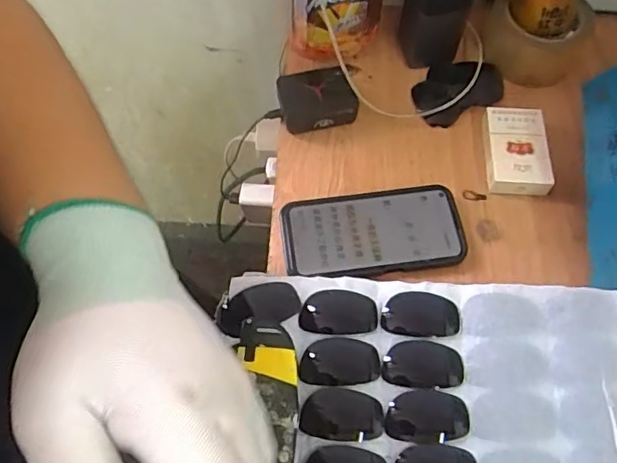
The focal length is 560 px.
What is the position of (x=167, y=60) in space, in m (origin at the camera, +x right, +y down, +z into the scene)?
(-0.198, -0.241, 0.789)

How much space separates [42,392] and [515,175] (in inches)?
18.36

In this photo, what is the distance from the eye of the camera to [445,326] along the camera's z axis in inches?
16.47

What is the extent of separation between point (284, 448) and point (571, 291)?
23.2 centimetres

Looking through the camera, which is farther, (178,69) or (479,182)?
(178,69)

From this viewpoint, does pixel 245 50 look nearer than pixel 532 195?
No

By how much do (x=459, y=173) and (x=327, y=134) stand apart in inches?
5.48

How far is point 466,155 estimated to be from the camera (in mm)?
571

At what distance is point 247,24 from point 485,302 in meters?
0.499

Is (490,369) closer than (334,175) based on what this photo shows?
Yes

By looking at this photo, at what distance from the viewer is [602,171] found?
0.476 meters

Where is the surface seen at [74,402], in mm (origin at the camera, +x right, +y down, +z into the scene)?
(-77, 57, 186)

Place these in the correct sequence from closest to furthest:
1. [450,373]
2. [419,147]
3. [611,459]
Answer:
[611,459], [450,373], [419,147]

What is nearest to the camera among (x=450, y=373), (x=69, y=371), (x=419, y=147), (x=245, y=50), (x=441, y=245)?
(x=69, y=371)

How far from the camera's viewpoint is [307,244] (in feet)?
1.692

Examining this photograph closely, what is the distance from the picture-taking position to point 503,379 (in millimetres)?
385

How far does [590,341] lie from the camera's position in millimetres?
391

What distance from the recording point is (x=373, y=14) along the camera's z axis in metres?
0.580

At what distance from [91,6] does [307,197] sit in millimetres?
404

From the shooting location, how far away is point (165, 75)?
81.4 cm

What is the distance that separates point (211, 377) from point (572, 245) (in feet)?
1.438

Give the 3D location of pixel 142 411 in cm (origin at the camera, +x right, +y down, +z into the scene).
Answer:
(-5.5, 5.9, 18.5)

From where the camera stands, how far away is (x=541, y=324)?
1.315 ft
